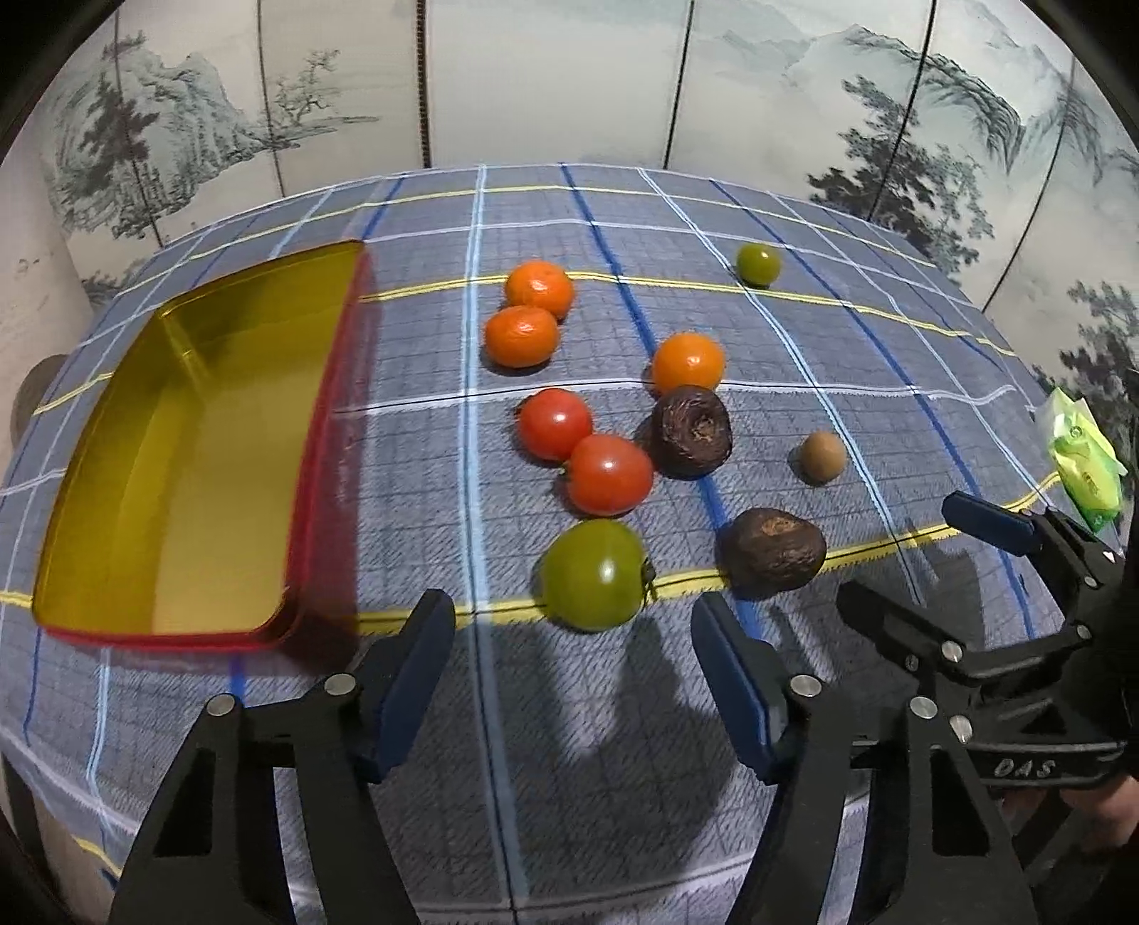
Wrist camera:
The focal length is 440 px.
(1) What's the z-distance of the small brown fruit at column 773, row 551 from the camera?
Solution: 14.7 cm
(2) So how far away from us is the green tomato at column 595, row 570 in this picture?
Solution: 13.2 cm
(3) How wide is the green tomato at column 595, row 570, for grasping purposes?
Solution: 3.5 cm
